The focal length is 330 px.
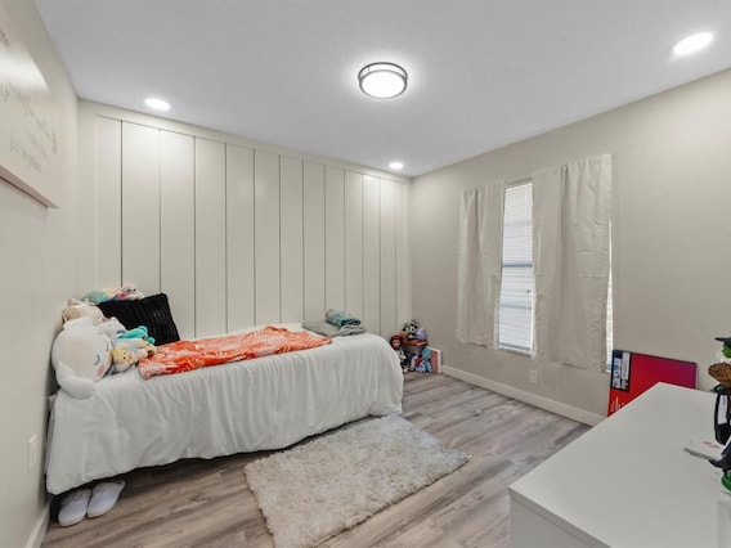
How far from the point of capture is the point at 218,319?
311 cm

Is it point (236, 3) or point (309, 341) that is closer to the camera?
point (236, 3)

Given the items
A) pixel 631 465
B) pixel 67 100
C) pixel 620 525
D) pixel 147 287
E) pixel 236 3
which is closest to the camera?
pixel 620 525

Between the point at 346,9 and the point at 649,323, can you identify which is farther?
the point at 649,323

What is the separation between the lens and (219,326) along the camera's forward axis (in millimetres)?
3112

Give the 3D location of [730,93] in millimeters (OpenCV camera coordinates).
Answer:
(2264, -1120, 1949)

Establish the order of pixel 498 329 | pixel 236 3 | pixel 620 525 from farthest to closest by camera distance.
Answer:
pixel 498 329 → pixel 236 3 → pixel 620 525

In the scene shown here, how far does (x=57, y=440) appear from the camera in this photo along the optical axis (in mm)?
1770

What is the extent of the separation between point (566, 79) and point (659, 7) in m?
0.61

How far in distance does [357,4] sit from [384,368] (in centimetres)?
249

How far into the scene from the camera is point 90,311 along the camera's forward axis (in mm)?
2226

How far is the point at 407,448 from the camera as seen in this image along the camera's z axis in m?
2.33

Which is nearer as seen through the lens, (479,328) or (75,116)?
(75,116)

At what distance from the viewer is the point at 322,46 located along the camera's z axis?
188 cm

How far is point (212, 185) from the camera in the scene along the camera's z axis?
3.09m

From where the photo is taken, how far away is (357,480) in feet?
6.56

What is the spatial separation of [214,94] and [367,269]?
2.32 meters

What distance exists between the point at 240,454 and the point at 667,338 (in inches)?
123

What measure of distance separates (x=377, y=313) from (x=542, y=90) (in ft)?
9.25

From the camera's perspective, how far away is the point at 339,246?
384cm

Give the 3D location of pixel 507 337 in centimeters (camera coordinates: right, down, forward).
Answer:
(146, 65, 331)

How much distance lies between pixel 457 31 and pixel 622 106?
5.32ft

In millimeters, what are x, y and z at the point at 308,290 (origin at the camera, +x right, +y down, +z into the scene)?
(-607, 174, 3622)
